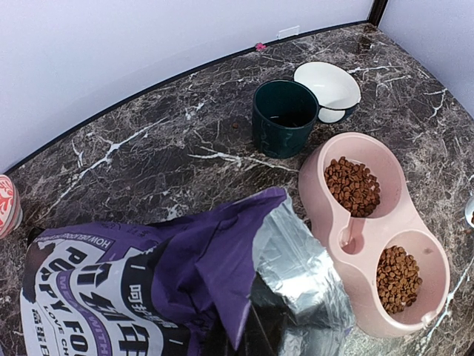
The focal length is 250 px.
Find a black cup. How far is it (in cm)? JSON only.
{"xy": [285, 105], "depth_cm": 36.6}
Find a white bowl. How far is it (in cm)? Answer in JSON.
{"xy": [336, 90], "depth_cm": 38.4}
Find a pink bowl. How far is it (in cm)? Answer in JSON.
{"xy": [354, 241], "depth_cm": 27.7}
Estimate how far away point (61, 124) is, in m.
0.412
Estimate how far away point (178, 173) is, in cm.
36.8
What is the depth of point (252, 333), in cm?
6.9
